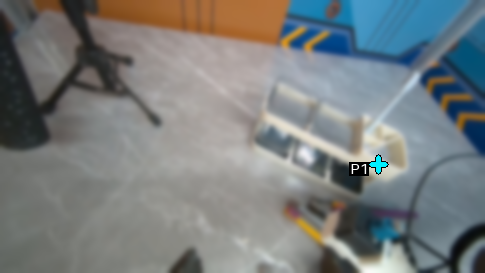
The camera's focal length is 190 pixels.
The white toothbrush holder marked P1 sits 249 millimeters from the gripper's fingertips.
